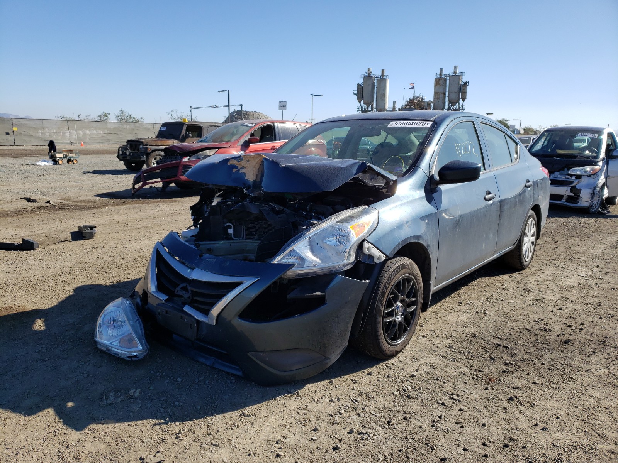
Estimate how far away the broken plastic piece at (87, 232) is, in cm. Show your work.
Edges: (78, 230), (96, 230)
Real size: about 26.5 cm
Size in pixels = 96 - 78 = 18 px
Focal length: about 450 px
Distance = focal length * real size / size in pixels = 450 * 26.5 / 18 = 662.5 cm
